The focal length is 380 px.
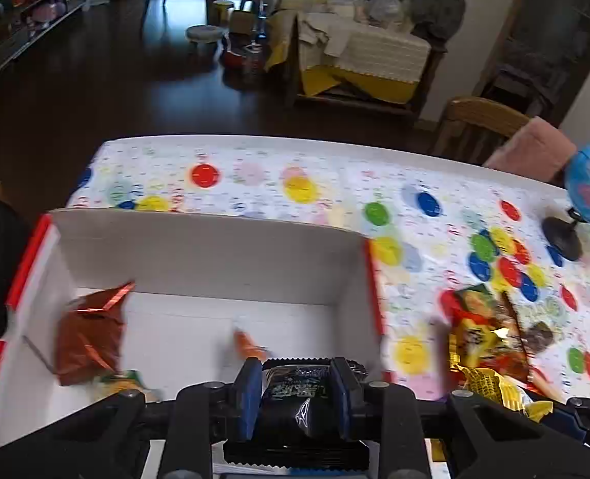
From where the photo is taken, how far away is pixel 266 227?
0.309 metres

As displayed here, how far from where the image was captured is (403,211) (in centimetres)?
51.7

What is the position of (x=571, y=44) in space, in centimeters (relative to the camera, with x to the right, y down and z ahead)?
(230.8, -172.0, 230.8)

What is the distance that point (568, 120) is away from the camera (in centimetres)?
108.0

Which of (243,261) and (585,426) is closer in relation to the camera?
(585,426)

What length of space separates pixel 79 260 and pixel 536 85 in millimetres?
3550

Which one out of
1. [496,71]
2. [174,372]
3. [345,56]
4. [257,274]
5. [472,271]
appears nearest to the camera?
[174,372]

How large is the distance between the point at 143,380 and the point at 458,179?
559 millimetres

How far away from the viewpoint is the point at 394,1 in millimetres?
1801

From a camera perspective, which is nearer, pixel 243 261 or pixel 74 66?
pixel 243 261

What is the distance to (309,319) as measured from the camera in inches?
14.74

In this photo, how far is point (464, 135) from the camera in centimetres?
95.1

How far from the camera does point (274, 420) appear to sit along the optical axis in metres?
0.118

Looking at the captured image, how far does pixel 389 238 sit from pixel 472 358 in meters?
0.191

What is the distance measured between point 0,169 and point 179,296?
1745 millimetres

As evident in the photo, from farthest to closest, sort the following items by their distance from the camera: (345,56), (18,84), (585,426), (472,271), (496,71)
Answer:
(496,71) → (18,84) → (345,56) → (472,271) → (585,426)

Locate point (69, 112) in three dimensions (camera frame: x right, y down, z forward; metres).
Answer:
(-1.256, -0.746, 1.811)

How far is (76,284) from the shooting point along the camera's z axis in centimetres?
34.2

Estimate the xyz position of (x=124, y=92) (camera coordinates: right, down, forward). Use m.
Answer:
(-1.004, -0.899, 2.018)

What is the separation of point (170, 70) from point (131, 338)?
2.392m

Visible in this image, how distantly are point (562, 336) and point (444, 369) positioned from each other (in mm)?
218

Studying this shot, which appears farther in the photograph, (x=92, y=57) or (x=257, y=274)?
(x=92, y=57)

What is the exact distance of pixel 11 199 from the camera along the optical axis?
4.362ft
